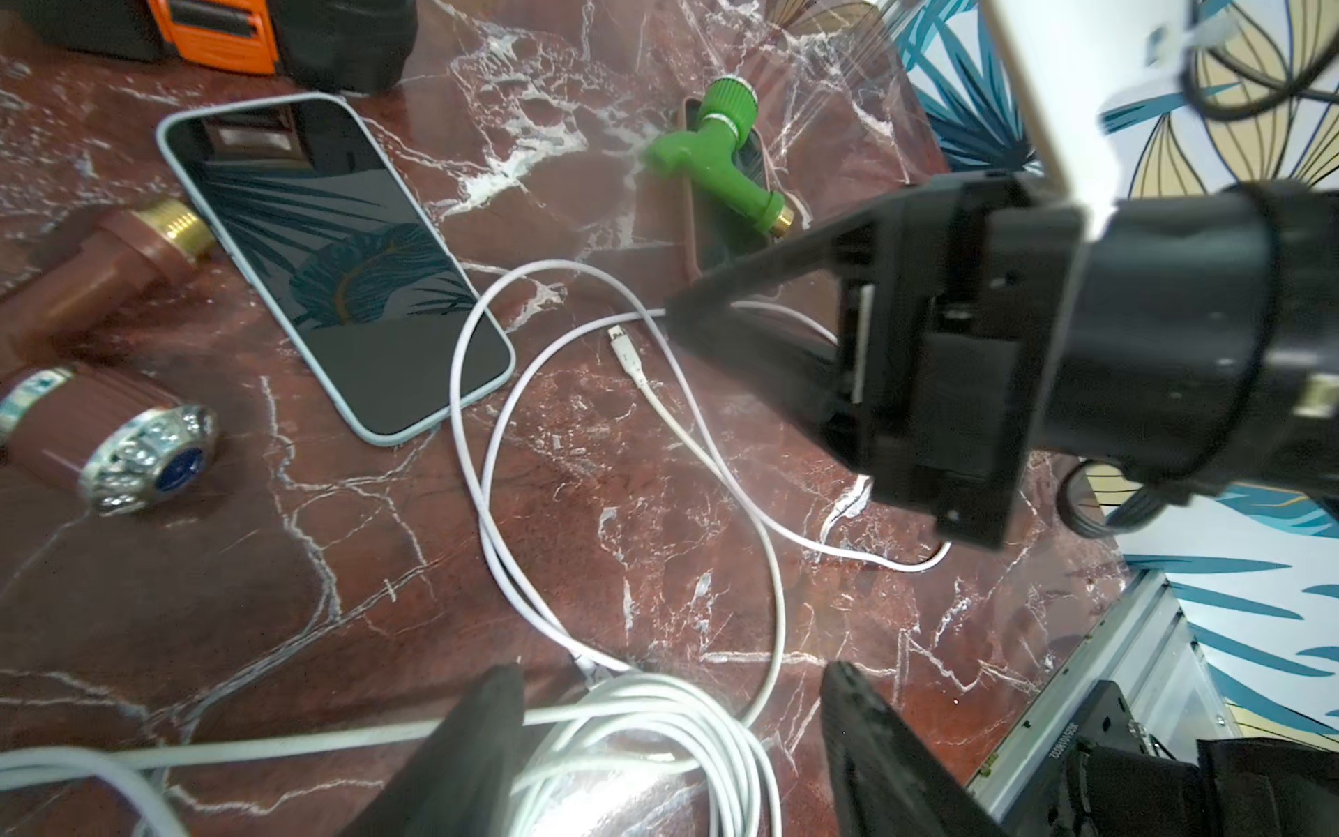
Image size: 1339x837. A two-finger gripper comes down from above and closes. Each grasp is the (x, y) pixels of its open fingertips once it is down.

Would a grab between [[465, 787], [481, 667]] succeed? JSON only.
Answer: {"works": false, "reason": "misses"}

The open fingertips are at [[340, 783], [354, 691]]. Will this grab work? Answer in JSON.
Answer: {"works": true}

